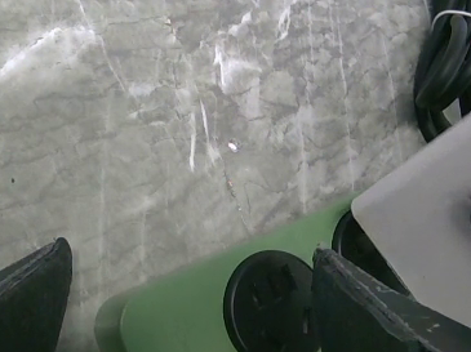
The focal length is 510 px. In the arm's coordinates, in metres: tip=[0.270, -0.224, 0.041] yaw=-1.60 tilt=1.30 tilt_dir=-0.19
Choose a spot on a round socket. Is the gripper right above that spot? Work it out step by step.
Round socket: pixel (267, 299)
Going straight down, the gripper lands at: (150, 275)
Gap right in the image ≈ 0.024 m
Gap up in the image ≈ -0.011 m
Image right, in the arm's axes = (cos(yaw), sin(yaw)) = (cos(-1.60), sin(-1.60)) = (-0.029, -1.000)
Image up, in the arm's axes = (-sin(yaw), cos(yaw)) = (1.000, -0.029)
Move = gap right * image right + gap up * image up = 0.024 * (-0.029, -1.000) + (-0.011) * (1.000, -0.029) = (-0.012, -0.024) m
Target = tip + move = (0.270, -0.224) + (-0.012, -0.024) = (0.258, -0.248) m
Length of the move = sqrt((-0.012)^2 + (-0.024)^2) = 0.027 m
Lined up (within 0.02 m)? 0.027 >= 0.02, so no
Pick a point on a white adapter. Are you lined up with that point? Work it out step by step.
White adapter: pixel (413, 213)
Going straight down, the gripper lands at: (150, 275)
Gap right in the image ≈ 0.048 m
Gap up in the image ≈ 0.009 m
Image right, in the arm's axes = (cos(yaw), sin(yaw)) = (cos(-1.60), sin(-1.60)) = (-0.029, -1.000)
Image up, in the arm's axes = (-sin(yaw), cos(yaw)) = (1.000, -0.029)
Move = gap right * image right + gap up * image up = 0.048 * (-0.029, -1.000) + 0.009 * (1.000, -0.029) = (0.008, -0.048) m
Target = tip + move = (0.270, -0.224) + (0.008, -0.048) = (0.278, -0.272) m
Length of the move = sqrt(0.008^2 + (-0.048)^2) = 0.049 m
Lined up (within 0.02 m)? 0.049 >= 0.02, so no
